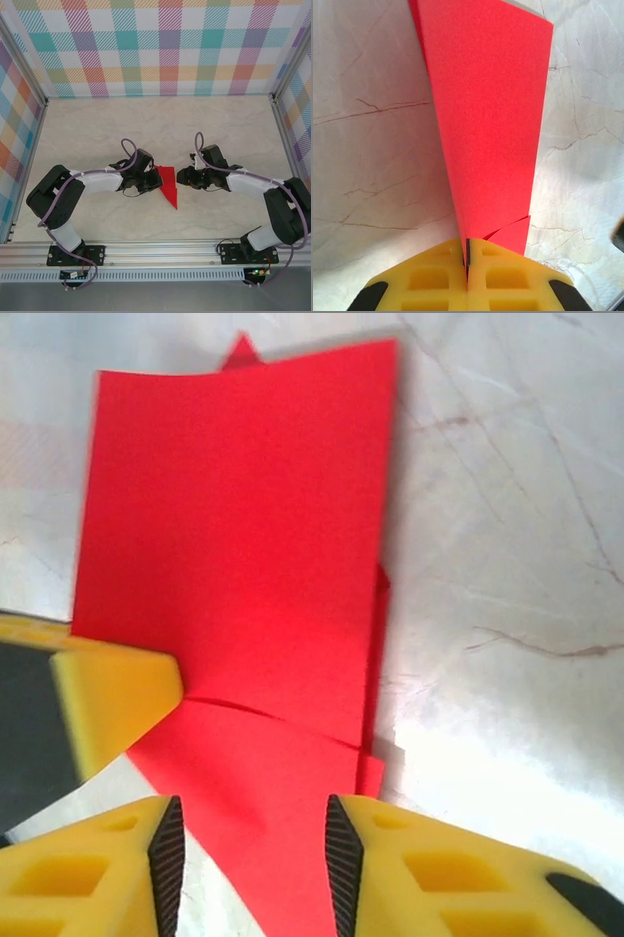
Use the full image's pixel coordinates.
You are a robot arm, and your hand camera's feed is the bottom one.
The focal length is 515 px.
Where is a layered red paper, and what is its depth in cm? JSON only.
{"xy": [239, 549], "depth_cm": 14.7}
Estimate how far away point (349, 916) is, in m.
0.078
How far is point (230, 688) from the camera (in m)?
0.154
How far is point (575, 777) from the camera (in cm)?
10.3
